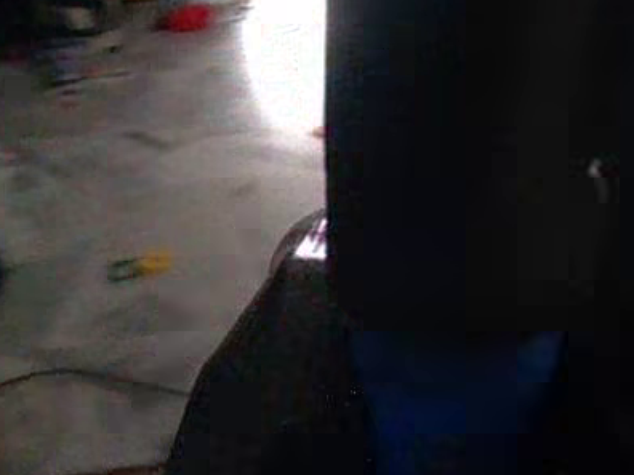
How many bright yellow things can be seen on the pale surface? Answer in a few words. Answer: Just one
distance camera the spot @ (452, 434)
Measure in centimeters. Answer: About 6.8 centimetres from the camera.
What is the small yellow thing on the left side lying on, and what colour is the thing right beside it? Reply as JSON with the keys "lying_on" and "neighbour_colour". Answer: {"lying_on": "pale grey surface", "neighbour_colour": "dark green"}
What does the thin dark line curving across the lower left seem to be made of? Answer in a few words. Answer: Probably plastic- or rubber-coated cable
